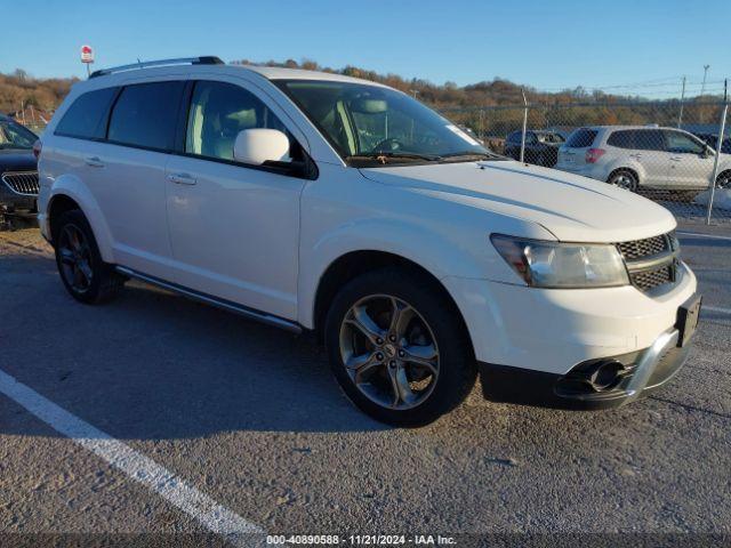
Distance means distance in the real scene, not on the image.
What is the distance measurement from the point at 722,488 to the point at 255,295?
2575mm

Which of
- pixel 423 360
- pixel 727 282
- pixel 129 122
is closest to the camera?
pixel 423 360

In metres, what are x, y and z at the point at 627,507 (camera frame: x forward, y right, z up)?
(2.62, 1.10, -0.98)

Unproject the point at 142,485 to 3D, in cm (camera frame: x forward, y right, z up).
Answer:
(273, -98, -93)

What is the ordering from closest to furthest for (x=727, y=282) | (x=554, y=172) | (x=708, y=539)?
(x=708, y=539), (x=554, y=172), (x=727, y=282)

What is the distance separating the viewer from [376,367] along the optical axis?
3297 millimetres

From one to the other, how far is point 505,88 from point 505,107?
37349 mm

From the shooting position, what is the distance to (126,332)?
15.4 ft

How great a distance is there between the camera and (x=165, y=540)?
2385mm

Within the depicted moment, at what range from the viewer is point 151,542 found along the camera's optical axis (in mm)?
2375

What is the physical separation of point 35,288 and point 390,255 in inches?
170

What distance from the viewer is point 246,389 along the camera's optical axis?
3.69 meters

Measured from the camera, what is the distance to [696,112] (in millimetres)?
24375

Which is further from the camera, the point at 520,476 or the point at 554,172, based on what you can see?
the point at 554,172

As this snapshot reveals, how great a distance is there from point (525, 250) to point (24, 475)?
245 centimetres

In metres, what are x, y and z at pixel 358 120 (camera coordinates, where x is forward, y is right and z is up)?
(3.90, -0.05, 0.96)

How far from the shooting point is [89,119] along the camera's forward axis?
514 centimetres

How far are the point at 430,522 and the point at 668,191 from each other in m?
13.5

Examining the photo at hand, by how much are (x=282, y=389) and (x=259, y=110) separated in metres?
1.69

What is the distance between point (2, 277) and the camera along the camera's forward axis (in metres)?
6.35

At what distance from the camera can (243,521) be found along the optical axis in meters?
2.49

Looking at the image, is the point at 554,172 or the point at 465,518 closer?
the point at 465,518

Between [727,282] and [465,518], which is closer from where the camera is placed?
[465,518]
